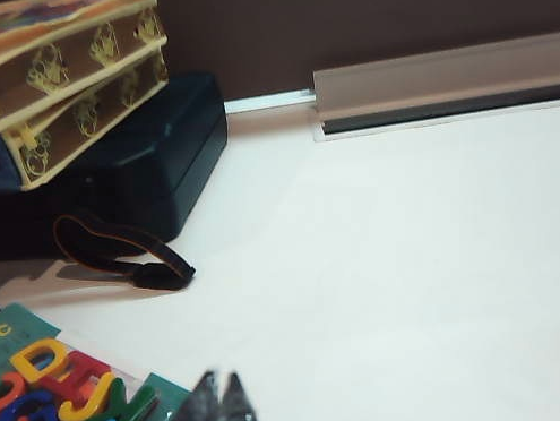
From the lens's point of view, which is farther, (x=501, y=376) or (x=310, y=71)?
(x=310, y=71)

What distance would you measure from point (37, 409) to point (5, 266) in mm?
242

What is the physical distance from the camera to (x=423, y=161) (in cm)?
52.9

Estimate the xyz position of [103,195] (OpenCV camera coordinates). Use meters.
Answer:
(-0.144, -0.013, 0.417)

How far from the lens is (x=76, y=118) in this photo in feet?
1.418

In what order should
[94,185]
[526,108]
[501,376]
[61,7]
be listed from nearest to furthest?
[501,376] → [94,185] → [61,7] → [526,108]

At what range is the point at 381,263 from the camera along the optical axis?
39.3 cm

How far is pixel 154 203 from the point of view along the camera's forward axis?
43.7cm

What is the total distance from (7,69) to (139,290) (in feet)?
0.616

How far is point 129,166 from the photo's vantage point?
41.3cm

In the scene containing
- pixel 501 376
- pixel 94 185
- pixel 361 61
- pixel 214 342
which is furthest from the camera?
pixel 361 61

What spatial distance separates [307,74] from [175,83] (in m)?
0.213

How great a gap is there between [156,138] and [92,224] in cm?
9.4

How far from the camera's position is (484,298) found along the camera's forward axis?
0.344 meters

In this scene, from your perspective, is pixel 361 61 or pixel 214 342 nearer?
pixel 214 342

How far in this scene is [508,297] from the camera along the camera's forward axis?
0.342 m

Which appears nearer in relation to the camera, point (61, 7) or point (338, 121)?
point (61, 7)

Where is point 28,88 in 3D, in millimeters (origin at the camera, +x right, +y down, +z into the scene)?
(-185, -90, 373)

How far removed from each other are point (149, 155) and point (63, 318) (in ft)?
0.467

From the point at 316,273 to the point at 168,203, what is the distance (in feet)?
0.483

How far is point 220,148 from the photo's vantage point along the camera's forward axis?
0.614 m

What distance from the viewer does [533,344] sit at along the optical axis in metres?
0.307

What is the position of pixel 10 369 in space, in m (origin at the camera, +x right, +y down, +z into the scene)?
(-0.156, 0.092, 0.300)
